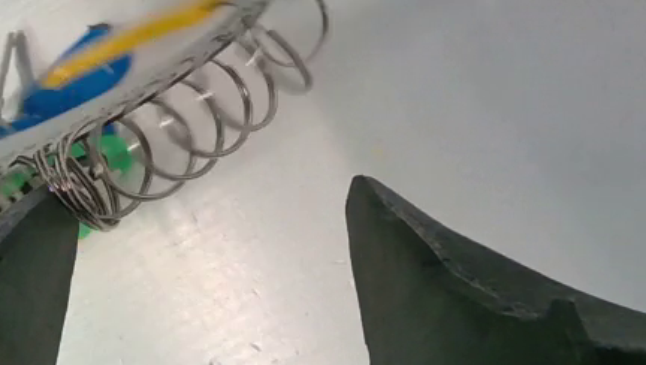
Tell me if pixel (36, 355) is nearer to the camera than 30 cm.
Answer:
Yes.
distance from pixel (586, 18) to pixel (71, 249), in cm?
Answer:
17.1 cm.
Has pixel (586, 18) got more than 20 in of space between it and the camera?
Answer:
No.
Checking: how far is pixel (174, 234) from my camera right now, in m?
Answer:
0.243 m.
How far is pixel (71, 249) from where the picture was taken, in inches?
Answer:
5.2 in.
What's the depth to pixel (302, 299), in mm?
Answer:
236 mm.
